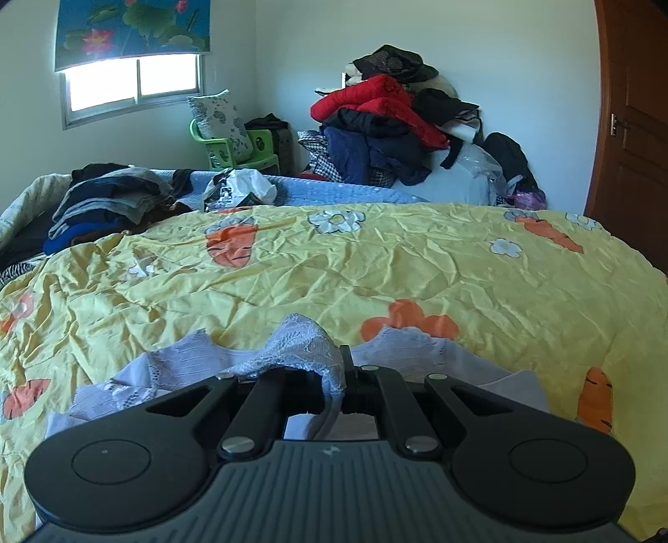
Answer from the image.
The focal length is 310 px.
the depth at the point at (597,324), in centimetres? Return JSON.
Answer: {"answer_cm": 27.7}
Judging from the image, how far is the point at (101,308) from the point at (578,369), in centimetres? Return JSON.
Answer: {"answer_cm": 54.9}
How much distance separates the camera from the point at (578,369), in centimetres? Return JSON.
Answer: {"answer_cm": 22.8}
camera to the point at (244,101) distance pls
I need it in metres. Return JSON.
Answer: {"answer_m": 2.288}
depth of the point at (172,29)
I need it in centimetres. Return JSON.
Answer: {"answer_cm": 147.9}
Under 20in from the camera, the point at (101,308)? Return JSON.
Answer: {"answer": true}
